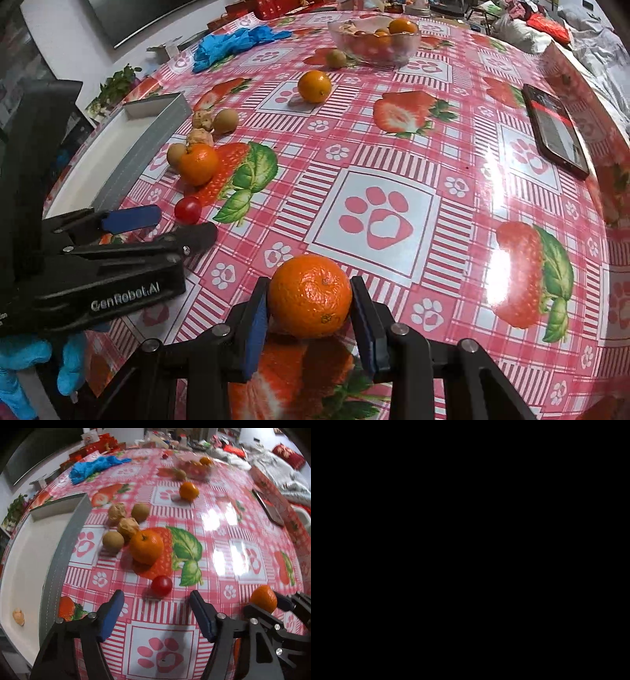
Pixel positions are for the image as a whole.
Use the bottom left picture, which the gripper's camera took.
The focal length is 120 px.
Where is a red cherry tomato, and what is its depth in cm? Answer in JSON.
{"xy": [161, 585], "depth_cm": 11.0}
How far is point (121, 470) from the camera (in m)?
0.257
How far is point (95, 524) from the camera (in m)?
0.164
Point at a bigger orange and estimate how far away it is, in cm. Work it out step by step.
Pixel: (147, 546)
Opposite edges: (131, 538), (161, 555)
Span in the image = √((161 - 131)² + (555 - 538)²) = 34 px
Actual span ≈ 3.5 cm
Distance from the camera = focal length × actual span / span in the image = 120 × 3.5 / 34 = 12.4 cm
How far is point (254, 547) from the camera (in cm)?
15.2
